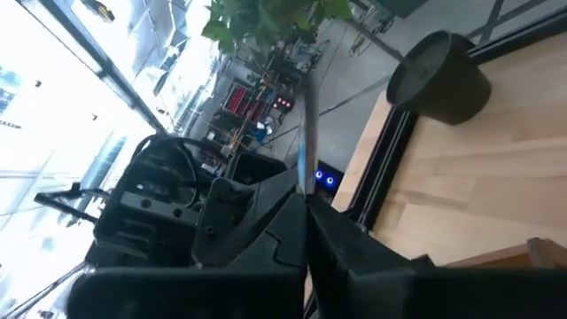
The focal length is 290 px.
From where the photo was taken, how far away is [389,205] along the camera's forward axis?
48.6cm

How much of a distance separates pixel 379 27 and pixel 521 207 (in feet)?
12.381

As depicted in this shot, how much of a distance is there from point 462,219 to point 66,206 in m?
1.766

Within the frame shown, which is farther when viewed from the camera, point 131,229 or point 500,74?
point 500,74

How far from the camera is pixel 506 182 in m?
0.315

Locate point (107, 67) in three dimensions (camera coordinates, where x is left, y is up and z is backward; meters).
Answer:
(1.734, 0.921, -2.865)

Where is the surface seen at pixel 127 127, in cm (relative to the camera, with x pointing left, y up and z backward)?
(195.5, 41.5, -365.2)

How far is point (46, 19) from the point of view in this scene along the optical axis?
213.2cm

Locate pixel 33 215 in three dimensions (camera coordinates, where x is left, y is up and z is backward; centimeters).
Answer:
(253.7, -57.3, -292.9)

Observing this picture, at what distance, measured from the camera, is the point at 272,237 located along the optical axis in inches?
2.72

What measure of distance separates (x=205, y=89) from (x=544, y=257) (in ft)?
14.240

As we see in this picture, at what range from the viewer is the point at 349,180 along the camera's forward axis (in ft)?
2.143

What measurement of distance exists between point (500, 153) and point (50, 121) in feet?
10.789

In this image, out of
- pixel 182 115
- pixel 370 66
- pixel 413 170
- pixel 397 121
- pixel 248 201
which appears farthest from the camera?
pixel 182 115

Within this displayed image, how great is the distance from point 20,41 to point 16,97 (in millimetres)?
435

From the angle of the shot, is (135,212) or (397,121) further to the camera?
(397,121)

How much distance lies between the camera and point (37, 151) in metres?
2.614

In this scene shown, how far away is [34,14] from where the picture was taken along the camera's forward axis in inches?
81.18

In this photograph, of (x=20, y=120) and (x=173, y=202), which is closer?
(x=173, y=202)

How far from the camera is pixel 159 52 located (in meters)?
3.999

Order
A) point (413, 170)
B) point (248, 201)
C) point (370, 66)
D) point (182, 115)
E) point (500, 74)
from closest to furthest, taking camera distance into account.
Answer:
point (248, 201) → point (500, 74) → point (413, 170) → point (370, 66) → point (182, 115)

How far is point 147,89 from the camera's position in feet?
12.720

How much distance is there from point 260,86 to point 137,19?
1.806 m
